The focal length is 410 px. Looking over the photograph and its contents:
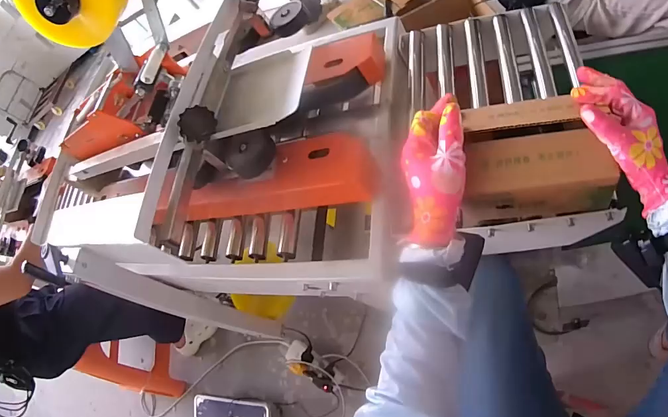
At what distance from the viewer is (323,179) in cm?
59.6

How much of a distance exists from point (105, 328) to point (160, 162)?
2.802 ft

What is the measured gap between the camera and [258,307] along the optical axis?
3.527 feet

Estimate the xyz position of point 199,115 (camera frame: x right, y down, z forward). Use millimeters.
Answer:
(-193, -125, 544)

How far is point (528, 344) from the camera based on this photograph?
0.539 m

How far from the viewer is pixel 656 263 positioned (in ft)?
1.058

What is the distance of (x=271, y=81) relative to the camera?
614 mm

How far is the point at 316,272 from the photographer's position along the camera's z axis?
59.9 cm

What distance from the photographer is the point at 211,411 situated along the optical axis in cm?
113.6

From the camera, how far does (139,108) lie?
69.2 cm

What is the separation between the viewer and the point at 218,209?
723 mm

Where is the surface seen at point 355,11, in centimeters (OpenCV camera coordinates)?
(5.3, -63.6, 121.1)

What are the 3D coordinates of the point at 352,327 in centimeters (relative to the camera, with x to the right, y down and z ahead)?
(4.6, 34.7, 115.0)
